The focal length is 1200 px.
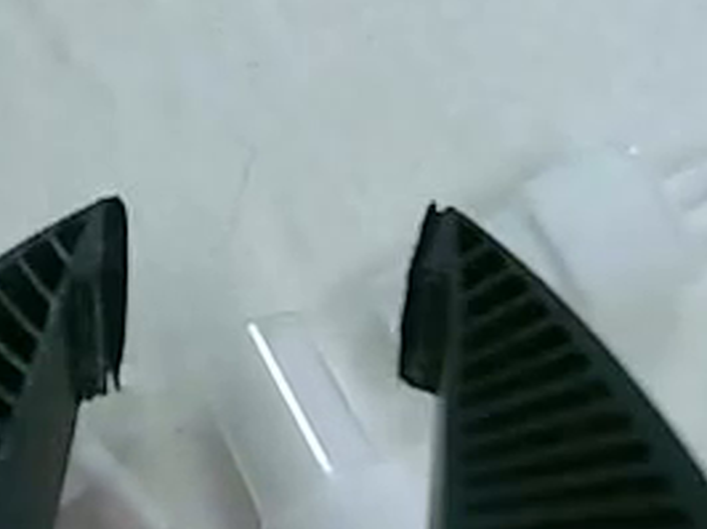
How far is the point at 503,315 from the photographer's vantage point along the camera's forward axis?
119 mm

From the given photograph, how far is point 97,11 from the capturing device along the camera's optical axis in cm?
21.8

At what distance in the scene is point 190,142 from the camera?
8.26 inches

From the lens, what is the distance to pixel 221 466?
194 millimetres

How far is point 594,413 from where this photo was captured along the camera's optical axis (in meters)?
0.105

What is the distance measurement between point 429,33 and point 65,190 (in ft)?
0.229

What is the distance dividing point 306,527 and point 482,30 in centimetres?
9.0

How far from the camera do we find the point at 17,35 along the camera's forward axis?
0.716ft

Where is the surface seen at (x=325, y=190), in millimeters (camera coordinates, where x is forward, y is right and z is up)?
(205, -5, 12)

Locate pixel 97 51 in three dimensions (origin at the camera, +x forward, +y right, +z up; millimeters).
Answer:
(216, -47, 39)

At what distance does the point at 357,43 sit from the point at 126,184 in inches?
1.89

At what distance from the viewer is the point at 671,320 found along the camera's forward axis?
0.638 ft

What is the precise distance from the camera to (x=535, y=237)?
0.641 ft

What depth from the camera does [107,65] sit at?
21.5 centimetres

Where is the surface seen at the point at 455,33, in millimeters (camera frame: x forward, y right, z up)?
(212, 18, 40)
